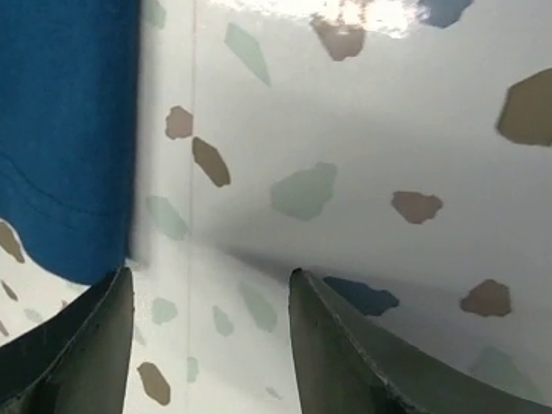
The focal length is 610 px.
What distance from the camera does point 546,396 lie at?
13.2 cm

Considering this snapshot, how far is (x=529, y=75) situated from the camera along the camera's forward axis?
4.16 inches

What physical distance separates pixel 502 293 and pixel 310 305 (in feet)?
0.126

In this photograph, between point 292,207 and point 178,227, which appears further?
point 178,227

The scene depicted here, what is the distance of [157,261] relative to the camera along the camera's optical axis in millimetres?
179

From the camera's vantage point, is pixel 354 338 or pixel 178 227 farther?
pixel 178 227

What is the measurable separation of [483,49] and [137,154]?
0.304ft

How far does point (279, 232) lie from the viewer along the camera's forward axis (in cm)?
14.9

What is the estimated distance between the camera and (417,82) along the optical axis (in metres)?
0.115

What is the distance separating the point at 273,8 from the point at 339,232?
51 millimetres

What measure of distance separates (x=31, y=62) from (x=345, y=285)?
10.3 cm

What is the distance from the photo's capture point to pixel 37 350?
0.089m

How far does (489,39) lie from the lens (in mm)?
106

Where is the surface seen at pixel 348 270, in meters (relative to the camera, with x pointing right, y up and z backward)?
(0.017, -0.015, -0.144)

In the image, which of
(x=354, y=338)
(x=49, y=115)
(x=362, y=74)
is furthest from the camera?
(x=49, y=115)

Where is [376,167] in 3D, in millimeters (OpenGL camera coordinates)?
(20, 8, -128)

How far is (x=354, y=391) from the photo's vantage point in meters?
0.085

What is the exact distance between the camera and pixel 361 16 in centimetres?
11.5

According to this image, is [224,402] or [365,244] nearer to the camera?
[365,244]

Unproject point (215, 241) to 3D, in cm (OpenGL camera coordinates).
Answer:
(-1.7, -0.9, -16.2)

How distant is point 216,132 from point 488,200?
0.205ft

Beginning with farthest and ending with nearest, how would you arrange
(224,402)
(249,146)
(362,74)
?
(224,402) → (249,146) → (362,74)

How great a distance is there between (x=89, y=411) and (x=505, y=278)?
0.273ft
